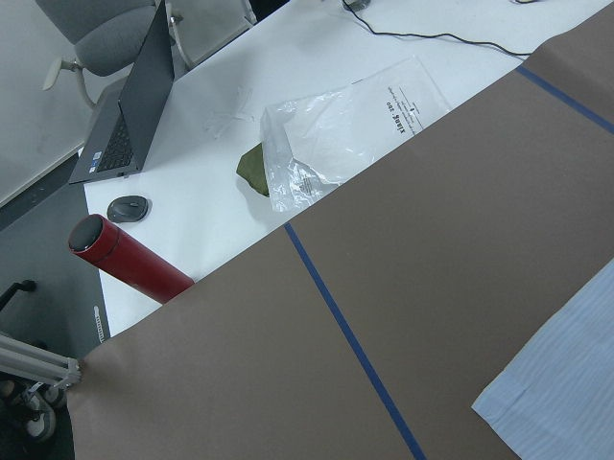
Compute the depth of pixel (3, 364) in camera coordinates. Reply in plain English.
The distance from the camera to pixel (3, 364) is 55.3cm.
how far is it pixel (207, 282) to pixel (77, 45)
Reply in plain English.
The real-world distance between pixel (207, 282) and pixel (77, 45) is approximately 175.1cm.
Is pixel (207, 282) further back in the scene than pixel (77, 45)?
No.
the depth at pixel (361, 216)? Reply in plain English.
The z-distance from the camera to pixel (361, 216) is 61.0cm.
